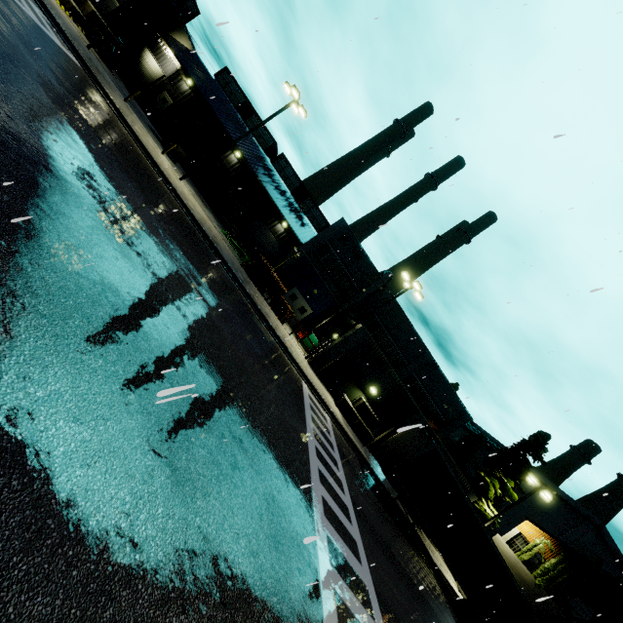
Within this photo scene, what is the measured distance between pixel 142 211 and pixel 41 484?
31.5ft

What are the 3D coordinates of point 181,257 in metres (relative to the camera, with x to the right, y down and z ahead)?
(-4.65, -1.92, 11.15)

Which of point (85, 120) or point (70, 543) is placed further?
point (85, 120)

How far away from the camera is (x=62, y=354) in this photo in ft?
12.5

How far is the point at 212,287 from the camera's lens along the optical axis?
41.0 ft

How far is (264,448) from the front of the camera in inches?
294

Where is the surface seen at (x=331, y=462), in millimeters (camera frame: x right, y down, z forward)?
(807, 6064, 12533)

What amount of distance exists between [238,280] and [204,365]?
444 inches

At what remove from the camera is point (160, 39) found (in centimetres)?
3048

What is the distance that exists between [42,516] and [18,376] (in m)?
1.37

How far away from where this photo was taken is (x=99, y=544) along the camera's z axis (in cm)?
286

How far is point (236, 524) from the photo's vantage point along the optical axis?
4795mm

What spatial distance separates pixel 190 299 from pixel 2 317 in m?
5.87

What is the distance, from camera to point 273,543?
537cm

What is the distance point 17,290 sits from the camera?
3.78 metres

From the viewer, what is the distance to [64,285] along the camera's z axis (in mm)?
4610

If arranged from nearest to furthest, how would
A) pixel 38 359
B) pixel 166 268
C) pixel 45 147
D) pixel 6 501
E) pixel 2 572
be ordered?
pixel 2 572
pixel 6 501
pixel 38 359
pixel 45 147
pixel 166 268

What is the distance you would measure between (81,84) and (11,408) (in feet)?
55.8

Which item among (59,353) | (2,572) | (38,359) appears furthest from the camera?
(59,353)

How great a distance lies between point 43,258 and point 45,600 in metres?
4.14

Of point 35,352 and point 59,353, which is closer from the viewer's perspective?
point 35,352

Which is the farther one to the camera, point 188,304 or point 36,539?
point 188,304

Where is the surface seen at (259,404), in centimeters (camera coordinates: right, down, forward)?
(-151, 269, 908)
